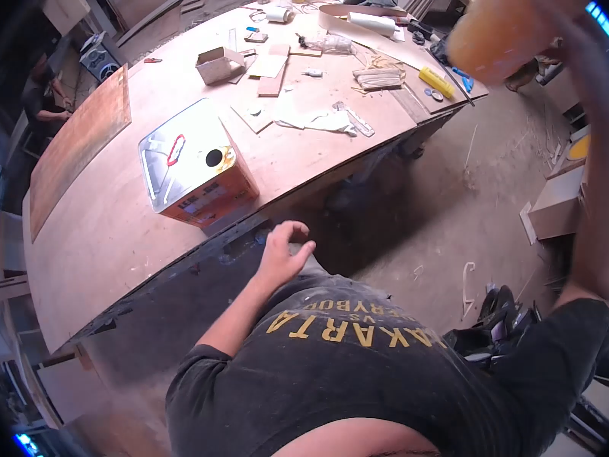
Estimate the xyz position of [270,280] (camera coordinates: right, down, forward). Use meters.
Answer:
(-0.063, 0.096, 0.423)

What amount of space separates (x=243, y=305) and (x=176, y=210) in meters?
0.279

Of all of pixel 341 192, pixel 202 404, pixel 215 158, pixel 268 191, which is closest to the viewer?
pixel 202 404

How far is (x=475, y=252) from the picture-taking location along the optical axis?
1500mm

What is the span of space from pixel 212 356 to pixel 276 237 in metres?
0.247

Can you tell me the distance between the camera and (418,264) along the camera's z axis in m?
1.507

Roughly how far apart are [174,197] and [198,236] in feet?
0.927

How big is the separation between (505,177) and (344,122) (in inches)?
78.13

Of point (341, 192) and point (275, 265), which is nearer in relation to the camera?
point (275, 265)

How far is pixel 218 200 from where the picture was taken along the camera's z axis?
0.596 m

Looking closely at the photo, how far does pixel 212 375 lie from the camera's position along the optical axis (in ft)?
0.764

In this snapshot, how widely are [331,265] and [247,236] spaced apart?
57.6cm

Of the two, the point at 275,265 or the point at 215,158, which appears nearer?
the point at 275,265

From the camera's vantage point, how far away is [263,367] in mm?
208

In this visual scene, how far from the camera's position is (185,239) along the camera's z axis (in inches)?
27.86

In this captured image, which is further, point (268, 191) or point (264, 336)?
point (268, 191)

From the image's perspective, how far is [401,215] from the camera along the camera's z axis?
158.4 cm

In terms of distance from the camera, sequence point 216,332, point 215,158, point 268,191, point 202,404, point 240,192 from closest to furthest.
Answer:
point 202,404 < point 216,332 < point 215,158 < point 240,192 < point 268,191

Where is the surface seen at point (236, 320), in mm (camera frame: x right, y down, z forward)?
(-127, 168, 397)

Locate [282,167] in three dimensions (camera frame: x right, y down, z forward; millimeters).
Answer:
(-70, -195, 735)

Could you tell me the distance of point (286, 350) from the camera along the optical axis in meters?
0.227

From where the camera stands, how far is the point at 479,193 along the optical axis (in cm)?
156.2

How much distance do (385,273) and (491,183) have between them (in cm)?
130.3
